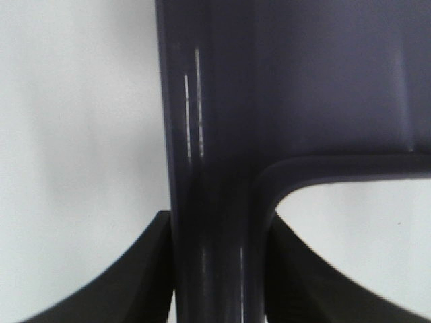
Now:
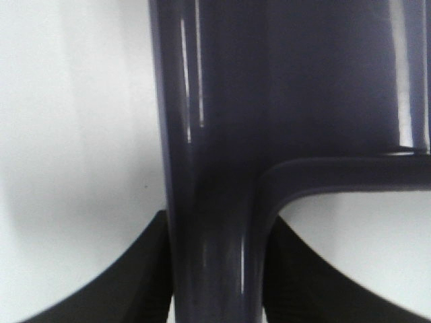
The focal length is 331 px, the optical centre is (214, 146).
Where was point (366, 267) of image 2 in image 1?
[300, 217]
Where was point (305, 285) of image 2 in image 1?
on the gripper
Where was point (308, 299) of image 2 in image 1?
on the gripper
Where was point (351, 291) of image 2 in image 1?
on the gripper
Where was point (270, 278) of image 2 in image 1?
on the gripper
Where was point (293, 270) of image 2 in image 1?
on the gripper
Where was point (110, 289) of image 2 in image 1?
on the gripper
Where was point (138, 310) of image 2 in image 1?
on the gripper
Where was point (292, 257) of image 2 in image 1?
on the gripper
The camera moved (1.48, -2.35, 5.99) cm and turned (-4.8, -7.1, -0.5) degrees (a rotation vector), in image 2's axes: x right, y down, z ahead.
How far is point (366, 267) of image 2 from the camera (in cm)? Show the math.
In image 1: (300, 217)
Lens distortion: small
With the camera's turn undone = (300, 217) rotated by (4.8, 7.1, 0.5) degrees = (343, 192)
Disparity in y = 192 − 267 = -75 px
Pixels from centre = 192 − 146 = 46 px
Depth = (focal length × move down − pixels from centre × move ahead) / disparity = (331 × (-2.35) − 46 × 5.99) / (-75) = (-777.85 − 275.54) / (-75) = -1053.39 / (-75) = 14.0 cm
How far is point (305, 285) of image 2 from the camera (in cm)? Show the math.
In image 1: it moves with the camera, so can't triangulate
Depth by eye ≈ 7.2 cm
